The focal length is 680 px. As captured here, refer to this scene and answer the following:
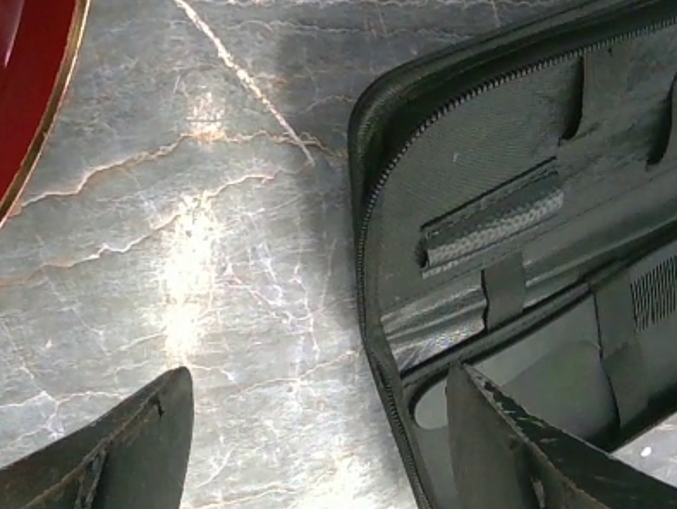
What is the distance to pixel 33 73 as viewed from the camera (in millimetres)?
154

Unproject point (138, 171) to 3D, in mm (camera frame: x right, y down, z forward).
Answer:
(-56, -23, 190)

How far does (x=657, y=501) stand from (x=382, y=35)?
16.5 cm

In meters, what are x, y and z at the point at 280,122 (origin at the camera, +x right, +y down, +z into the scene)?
(-0.017, -0.039, 0.205)

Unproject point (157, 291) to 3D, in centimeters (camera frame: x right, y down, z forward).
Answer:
(-5.6, 1.1, 20.6)

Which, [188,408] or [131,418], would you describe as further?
[188,408]

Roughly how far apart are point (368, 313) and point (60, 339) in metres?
0.096

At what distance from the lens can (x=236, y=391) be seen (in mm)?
232

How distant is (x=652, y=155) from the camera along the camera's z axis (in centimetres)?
25.8

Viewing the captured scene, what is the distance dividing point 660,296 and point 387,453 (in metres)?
0.138

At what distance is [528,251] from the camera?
256 mm

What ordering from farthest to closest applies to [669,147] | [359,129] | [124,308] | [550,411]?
[550,411]
[669,147]
[124,308]
[359,129]

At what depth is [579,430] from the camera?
299 millimetres

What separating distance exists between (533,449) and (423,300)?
146 millimetres

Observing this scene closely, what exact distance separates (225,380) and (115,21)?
0.386ft

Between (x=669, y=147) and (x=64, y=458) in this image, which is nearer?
(x=64, y=458)

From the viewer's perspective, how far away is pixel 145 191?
0.635ft

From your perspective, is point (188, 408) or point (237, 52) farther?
point (237, 52)

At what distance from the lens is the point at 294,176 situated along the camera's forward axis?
0.699 ft

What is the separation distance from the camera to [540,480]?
8.5cm

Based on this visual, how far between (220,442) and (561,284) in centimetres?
14.8

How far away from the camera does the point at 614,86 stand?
214 mm

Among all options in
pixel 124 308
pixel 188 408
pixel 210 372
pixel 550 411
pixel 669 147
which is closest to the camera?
pixel 188 408
